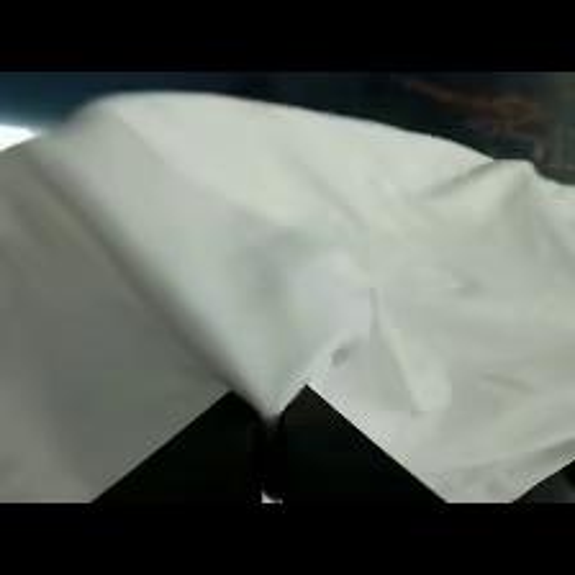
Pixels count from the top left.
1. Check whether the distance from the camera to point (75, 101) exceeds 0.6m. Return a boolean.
false
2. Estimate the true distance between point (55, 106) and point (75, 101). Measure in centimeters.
~0.9cm
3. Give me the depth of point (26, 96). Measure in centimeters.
~24.7cm
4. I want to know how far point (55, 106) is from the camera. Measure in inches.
~10.0in
